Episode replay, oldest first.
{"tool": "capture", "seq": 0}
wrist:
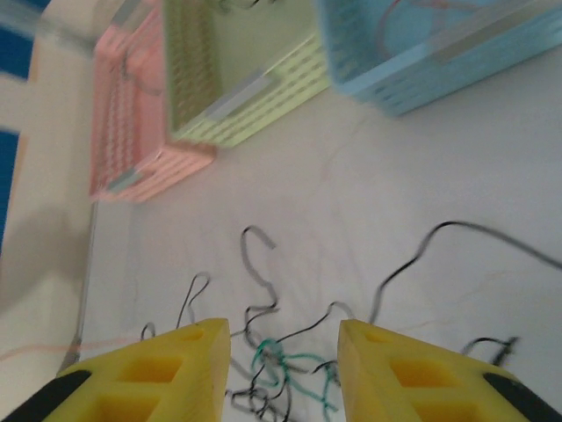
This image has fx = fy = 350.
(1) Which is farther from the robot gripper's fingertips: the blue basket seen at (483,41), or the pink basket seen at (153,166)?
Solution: the pink basket
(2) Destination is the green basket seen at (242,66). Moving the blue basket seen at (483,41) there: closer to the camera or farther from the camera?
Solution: farther
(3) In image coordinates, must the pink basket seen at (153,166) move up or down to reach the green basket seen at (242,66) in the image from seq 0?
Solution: up
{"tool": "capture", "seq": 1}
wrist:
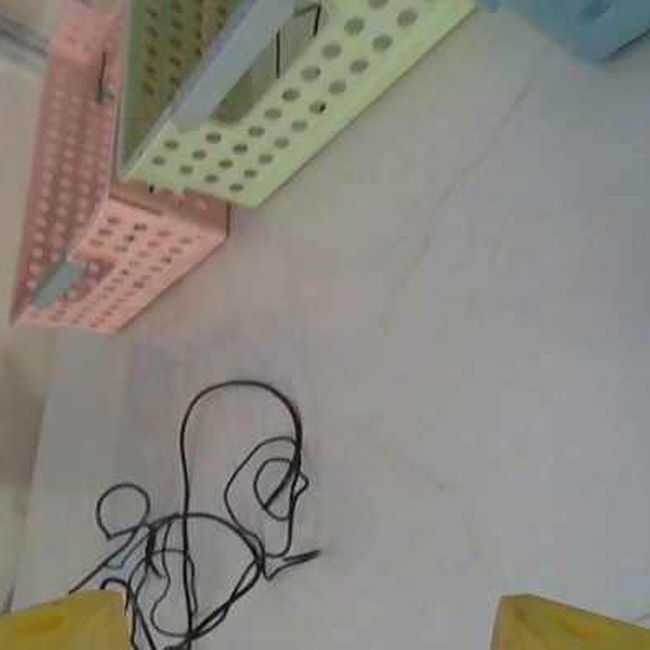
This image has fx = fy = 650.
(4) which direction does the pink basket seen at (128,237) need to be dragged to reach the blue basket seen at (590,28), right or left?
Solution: right
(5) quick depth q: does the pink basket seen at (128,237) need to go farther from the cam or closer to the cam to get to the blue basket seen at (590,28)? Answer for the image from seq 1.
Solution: closer
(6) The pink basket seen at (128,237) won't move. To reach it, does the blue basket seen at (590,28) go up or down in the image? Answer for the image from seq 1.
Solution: down
